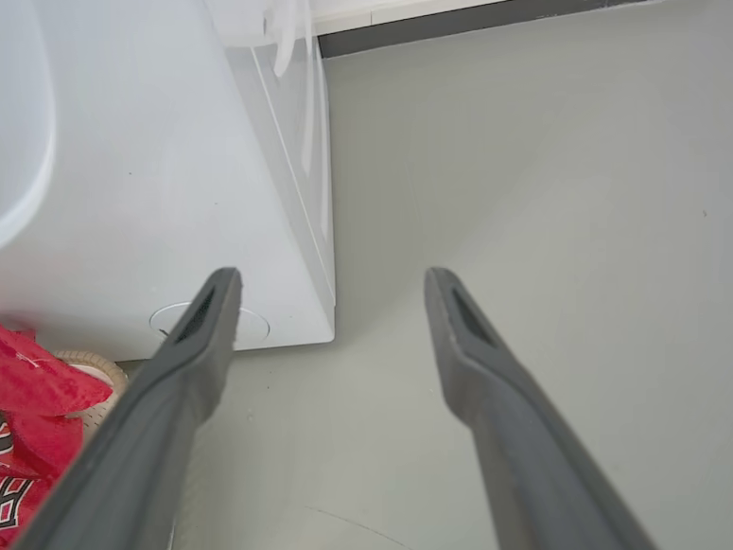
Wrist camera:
Query: Point 211,119 — depth (cm)?
Result: 24.4 cm
Query: What distance separates point 431,460 from the camera (cm)?
Result: 44.5 cm
Query: Which is at a greater distance from the camera, point 40,480 or point 451,215?
Result: Point 451,215
Query: Find the difference in distance from the camera, point 622,239 versus point 111,224. I need it in cm.
Result: 23.7 cm
Query: quick q: point 270,221 under 40 cm from the cam? Reply YES or NO.
Result: YES
